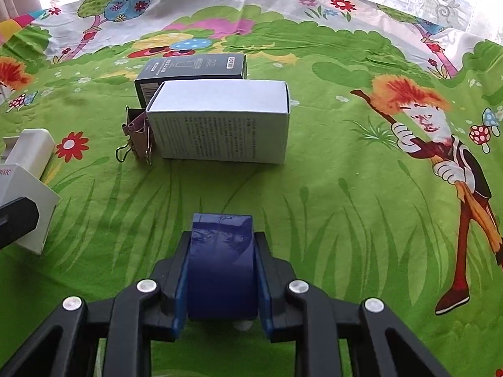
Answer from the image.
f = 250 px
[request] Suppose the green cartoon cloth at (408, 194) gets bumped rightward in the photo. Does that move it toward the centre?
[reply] No.
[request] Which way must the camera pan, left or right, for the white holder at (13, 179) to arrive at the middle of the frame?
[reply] Left.
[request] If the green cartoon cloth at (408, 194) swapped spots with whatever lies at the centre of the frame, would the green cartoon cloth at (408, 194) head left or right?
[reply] Left.
